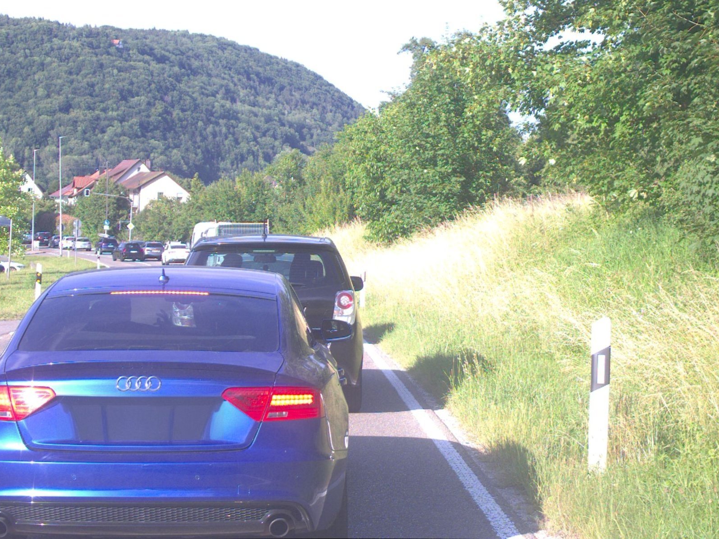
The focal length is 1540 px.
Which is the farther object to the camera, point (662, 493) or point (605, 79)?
point (605, 79)

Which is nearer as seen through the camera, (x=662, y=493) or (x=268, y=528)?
(x=268, y=528)

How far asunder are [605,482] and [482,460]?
237cm

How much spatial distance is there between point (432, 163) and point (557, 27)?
30.4 metres

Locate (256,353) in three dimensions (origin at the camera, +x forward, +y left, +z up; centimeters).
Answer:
(657, 44, -36)

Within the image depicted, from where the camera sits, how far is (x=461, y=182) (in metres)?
56.8

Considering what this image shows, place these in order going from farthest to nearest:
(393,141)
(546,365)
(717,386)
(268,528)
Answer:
(393,141) > (546,365) > (717,386) > (268,528)

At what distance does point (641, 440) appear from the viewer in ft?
33.2

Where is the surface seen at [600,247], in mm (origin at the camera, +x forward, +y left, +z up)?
(29542, -4602, 425)

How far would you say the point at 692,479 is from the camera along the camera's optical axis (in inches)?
355

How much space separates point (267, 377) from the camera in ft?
21.5

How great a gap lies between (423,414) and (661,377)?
2.17 meters

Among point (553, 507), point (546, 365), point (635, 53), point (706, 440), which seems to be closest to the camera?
point (553, 507)

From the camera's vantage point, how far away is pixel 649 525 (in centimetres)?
790

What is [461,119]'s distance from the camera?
56904 mm

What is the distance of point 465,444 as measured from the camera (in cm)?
1197

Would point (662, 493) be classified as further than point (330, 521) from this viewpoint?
Yes

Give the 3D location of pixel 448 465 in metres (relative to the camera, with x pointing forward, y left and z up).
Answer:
(10.76, -0.62, -1.36)

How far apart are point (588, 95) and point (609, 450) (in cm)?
1688

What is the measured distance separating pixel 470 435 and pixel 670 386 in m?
1.72

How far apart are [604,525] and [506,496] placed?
5.56ft

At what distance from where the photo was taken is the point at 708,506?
8.24 m

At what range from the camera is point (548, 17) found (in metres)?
27.0
